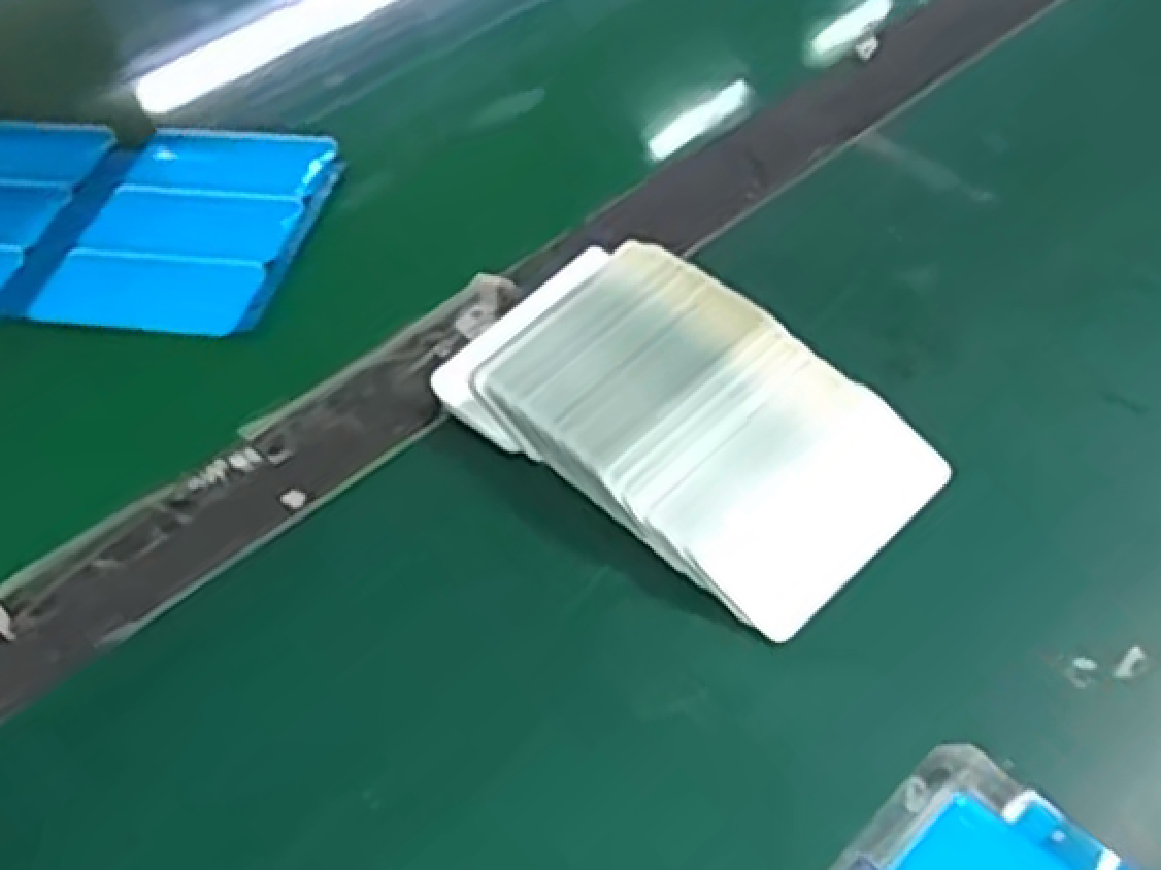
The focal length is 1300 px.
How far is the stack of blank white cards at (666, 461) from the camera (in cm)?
41.3
